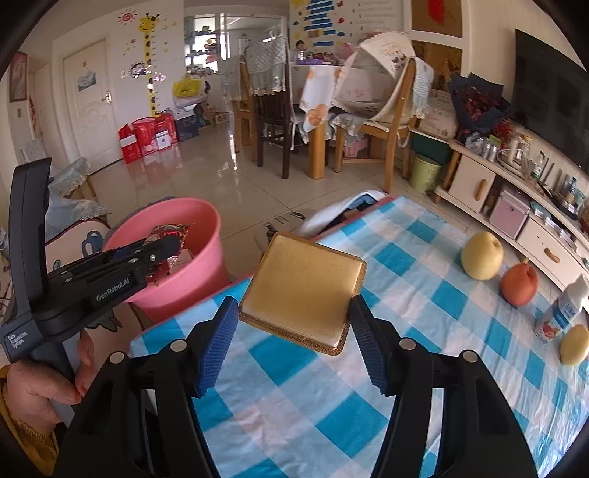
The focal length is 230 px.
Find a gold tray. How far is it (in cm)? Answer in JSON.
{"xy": [303, 284], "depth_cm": 12.1}
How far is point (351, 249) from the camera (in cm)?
35.2
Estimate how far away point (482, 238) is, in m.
0.272
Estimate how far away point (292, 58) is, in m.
1.077
